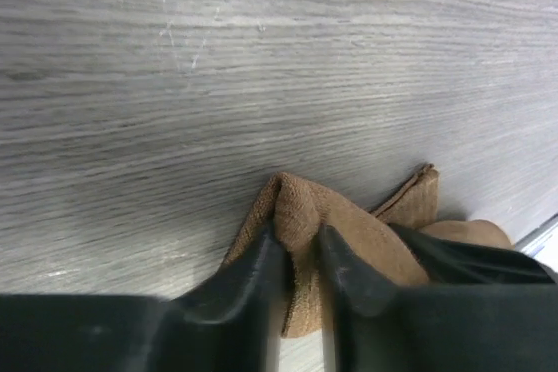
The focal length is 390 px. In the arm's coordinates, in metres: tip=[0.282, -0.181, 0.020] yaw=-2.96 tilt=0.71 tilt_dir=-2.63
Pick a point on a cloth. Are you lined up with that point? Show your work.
Cloth: pixel (301, 204)
Where the gripper would land if it went straight down: (282, 214)
Gap right in the image ~ -0.001 m
Gap up in the image ~ 0.015 m
Image right, in the arm's axes = (cos(yaw), sin(yaw)) = (cos(-2.96), sin(-2.96)) = (-0.984, -0.181)
Image up, in the arm's axes = (-sin(yaw), cos(yaw)) = (0.181, -0.984)
Move = gap right * image right + gap up * image up = -0.001 * (-0.984, -0.181) + 0.015 * (0.181, -0.984) = (0.004, -0.015) m
Target = tip + move = (0.282, -0.181) + (0.004, -0.015) = (0.286, -0.196) m
Length of the move = sqrt(0.004**2 + (-0.015)**2) = 0.016 m
Lined up (within 0.02 m)? 0.016 < 0.02, so yes
